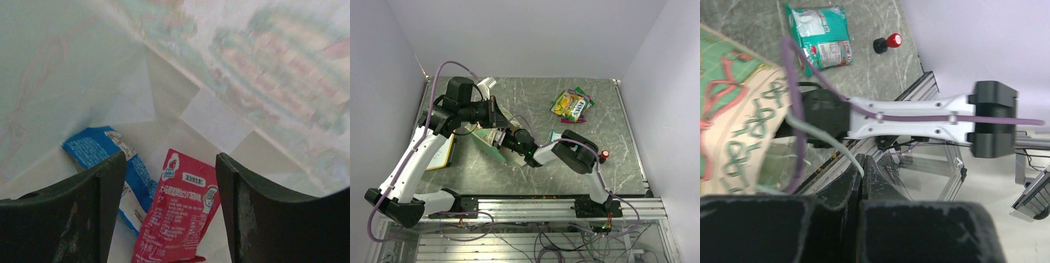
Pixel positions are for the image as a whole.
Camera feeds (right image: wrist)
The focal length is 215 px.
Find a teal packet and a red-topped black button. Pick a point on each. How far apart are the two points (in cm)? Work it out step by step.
Teal packet: pixel (821, 35), depth ≈ 44.4 cm
Red-topped black button: pixel (888, 42), depth ≈ 56.7 cm
Difference across the image ≈ 15.3 cm
Depth difference = 56.7 - 44.4 = 12.3 cm
Distance = √(difference across the image² + depth difference²) = √(15.3² + 12.3²) = 19.6 cm
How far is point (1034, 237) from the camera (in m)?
1.211
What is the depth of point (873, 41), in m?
0.597
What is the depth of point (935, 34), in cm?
72.5
